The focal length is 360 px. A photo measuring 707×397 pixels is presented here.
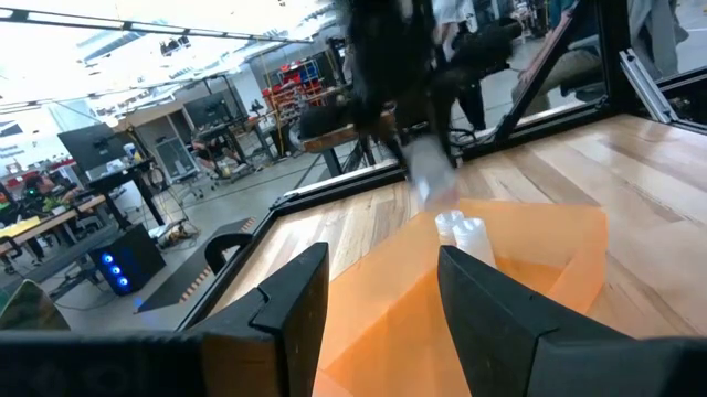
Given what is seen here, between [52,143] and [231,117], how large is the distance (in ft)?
6.963

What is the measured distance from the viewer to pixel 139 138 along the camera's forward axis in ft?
16.160

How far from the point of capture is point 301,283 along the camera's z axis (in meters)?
0.078

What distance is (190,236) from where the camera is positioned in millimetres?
3918

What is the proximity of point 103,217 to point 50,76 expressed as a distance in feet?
6.499

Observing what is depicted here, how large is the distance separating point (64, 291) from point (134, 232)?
1102mm

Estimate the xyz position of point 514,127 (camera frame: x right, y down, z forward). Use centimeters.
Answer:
(33.1, -15.6, 74.6)

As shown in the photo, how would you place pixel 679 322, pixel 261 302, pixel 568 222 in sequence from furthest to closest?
1. pixel 568 222
2. pixel 679 322
3. pixel 261 302

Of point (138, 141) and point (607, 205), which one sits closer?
point (607, 205)

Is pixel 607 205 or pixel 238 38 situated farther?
pixel 238 38

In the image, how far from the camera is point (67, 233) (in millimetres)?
3519

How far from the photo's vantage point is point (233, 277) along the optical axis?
0.641 meters

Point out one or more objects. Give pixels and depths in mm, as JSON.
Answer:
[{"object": "basket", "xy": [415, 322], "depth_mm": 368}]

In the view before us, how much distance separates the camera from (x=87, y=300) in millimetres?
3366

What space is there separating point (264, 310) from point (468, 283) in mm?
46

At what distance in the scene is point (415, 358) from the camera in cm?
32.3

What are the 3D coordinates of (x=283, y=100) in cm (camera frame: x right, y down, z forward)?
(-96.4, -133.5, 473.2)

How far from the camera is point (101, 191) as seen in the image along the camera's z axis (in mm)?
3677
